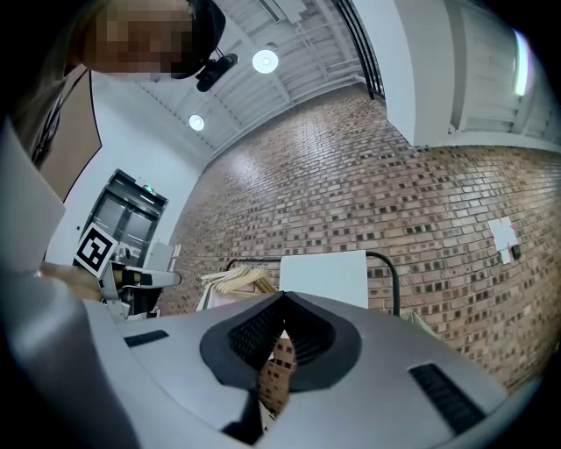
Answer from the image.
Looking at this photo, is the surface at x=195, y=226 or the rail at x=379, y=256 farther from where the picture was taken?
the surface at x=195, y=226
